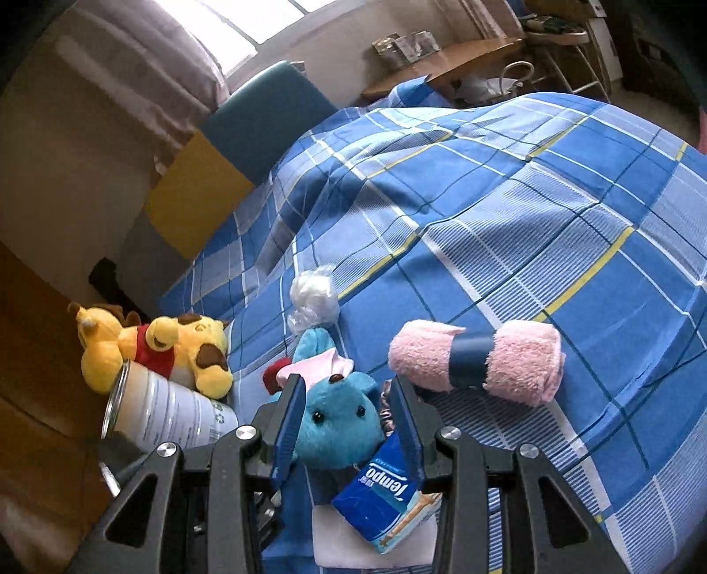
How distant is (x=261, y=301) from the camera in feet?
1.409

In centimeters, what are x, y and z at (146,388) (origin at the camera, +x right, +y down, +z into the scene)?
(-21.9, 8.8, 22.8)

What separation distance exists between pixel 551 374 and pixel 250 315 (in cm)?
41.2

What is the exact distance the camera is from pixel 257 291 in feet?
1.768

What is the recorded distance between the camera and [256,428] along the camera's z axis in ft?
0.254

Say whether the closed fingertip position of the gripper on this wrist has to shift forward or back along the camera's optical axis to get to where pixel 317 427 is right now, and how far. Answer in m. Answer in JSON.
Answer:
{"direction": "forward", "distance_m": 0.035}

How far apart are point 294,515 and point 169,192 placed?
100.0 cm

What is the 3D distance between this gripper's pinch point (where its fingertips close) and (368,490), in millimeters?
74

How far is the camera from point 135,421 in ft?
0.654

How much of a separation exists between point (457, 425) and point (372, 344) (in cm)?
11.4

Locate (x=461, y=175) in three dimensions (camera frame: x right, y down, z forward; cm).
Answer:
(14.4, -16.8, 29.0)

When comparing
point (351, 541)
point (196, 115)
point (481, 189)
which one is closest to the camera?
point (351, 541)

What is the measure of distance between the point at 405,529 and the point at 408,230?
27.8 cm

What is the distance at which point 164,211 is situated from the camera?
77.1 cm

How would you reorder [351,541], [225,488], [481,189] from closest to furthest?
[225,488], [351,541], [481,189]

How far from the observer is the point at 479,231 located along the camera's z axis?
22.5 cm

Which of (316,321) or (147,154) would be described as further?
(147,154)

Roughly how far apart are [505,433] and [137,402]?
0.330 meters

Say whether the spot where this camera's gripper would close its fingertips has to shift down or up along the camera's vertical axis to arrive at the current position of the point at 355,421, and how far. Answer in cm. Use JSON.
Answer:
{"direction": "down", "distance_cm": 4.0}

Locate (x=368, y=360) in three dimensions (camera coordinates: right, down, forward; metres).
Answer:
(0.019, 0.049, 0.248)

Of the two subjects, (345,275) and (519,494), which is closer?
(519,494)

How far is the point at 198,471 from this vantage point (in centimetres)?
6.0

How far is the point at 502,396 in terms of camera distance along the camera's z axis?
0.140 metres

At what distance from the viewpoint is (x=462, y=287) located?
226 millimetres

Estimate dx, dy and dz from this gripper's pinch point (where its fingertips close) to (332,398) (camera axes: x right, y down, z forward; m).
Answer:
(-0.011, 0.021, 0.039)

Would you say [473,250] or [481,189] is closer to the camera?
[473,250]

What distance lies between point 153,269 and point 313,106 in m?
0.830
